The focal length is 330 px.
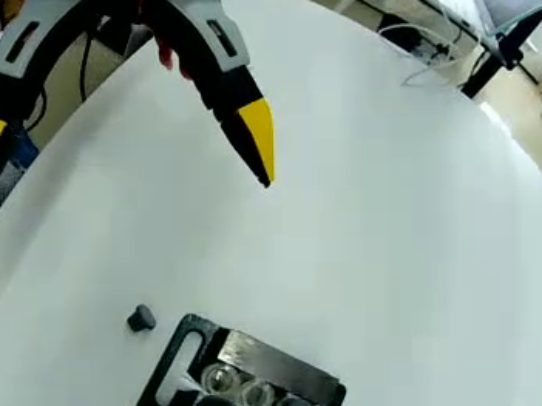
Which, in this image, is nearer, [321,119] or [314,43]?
[321,119]

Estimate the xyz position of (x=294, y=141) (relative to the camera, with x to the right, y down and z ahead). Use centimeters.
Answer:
(2.3, -6.0, 31.2)

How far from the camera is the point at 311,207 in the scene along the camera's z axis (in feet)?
0.929

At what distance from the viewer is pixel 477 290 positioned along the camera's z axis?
0.307 metres

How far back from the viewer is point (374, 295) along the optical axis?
264 millimetres

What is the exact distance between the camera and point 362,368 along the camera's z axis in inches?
9.17

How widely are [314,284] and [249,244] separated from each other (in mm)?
61

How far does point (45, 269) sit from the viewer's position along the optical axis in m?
0.197

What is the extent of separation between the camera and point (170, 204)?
0.816 ft

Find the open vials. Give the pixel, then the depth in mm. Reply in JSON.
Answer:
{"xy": [218, 377], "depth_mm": 159}

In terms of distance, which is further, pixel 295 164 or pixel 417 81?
pixel 417 81

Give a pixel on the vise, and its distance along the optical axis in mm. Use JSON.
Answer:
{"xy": [196, 346], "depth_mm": 205}

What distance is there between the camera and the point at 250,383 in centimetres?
16.2

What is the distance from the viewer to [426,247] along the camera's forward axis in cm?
30.5

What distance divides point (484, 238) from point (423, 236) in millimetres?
116

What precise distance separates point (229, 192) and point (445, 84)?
1.477 ft

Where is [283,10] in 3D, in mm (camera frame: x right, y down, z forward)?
(33, -295, 437)

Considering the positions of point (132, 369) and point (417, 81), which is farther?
point (417, 81)

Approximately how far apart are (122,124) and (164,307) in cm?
17.1
